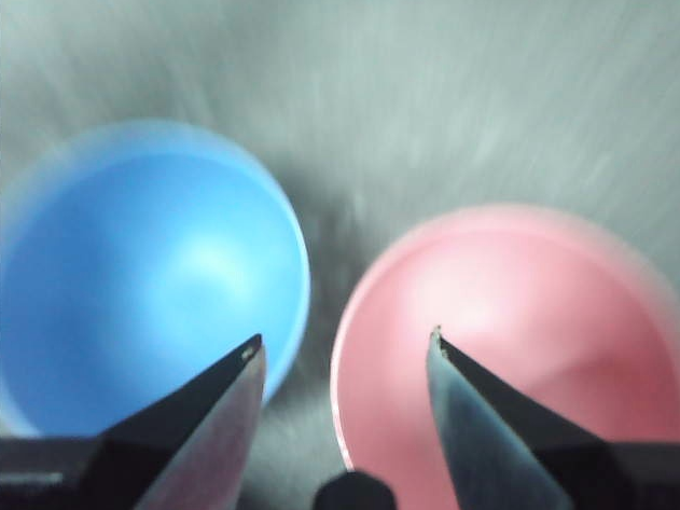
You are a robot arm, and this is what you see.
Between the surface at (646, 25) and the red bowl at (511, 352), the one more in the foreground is the red bowl at (511, 352).
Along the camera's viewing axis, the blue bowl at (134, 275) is 267 millimeters out.
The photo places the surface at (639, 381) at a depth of 211 millimeters.
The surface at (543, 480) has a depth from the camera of 73 millimeters.
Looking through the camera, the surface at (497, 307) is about 261 millimeters away.
